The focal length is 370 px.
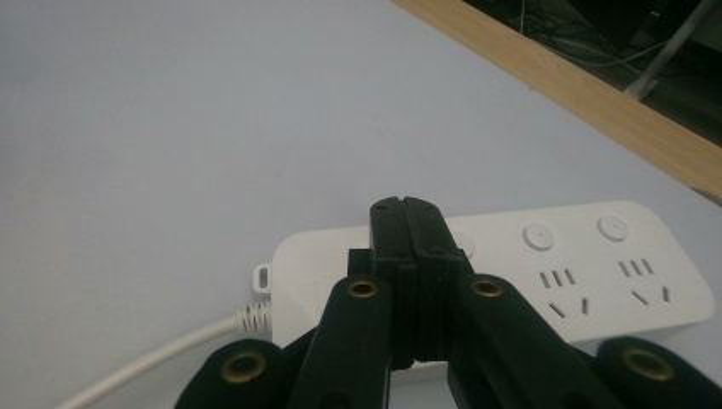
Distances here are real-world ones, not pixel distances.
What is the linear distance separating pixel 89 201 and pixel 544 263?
252 mm

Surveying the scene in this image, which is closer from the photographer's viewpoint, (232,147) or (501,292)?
(501,292)

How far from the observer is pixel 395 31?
0.347 m

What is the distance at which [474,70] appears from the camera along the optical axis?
1.050ft

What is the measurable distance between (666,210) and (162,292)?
1.028 feet

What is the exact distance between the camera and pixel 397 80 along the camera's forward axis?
0.996 feet

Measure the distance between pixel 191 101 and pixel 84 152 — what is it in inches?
3.02

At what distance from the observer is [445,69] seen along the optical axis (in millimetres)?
318

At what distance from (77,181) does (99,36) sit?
0.161m

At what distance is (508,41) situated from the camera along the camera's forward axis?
388mm

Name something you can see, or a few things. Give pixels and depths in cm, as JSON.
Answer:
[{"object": "round button", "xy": [538, 236], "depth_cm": 18.5}, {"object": "strip", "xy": [596, 263], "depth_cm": 18.0}]

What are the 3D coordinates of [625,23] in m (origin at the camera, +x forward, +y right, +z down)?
(1.518, 1.096, -0.749)

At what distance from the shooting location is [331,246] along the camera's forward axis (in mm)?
176

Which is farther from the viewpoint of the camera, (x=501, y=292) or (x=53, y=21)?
(x=53, y=21)

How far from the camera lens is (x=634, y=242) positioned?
18.8cm

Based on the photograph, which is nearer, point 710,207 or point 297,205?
point 297,205

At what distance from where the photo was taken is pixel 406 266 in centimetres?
7.4

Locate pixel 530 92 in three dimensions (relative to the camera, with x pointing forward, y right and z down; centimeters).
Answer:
(30.8, 14.2, -9.3)
